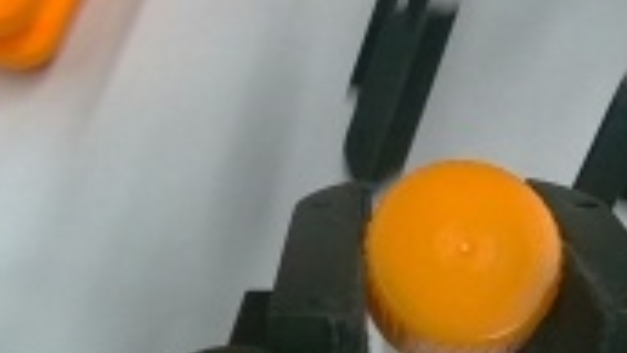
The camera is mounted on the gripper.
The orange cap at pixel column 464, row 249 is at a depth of 8.5 cm.
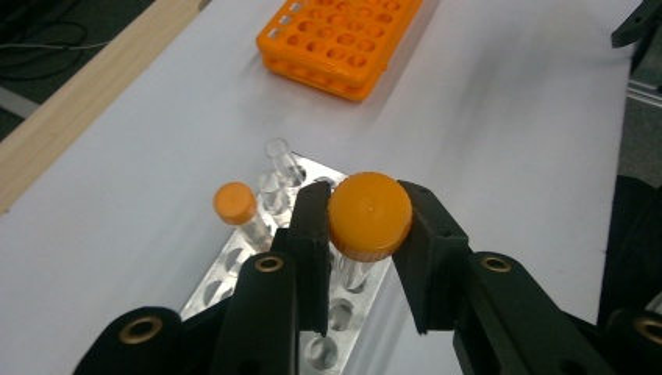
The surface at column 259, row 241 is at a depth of 21.1 cm.
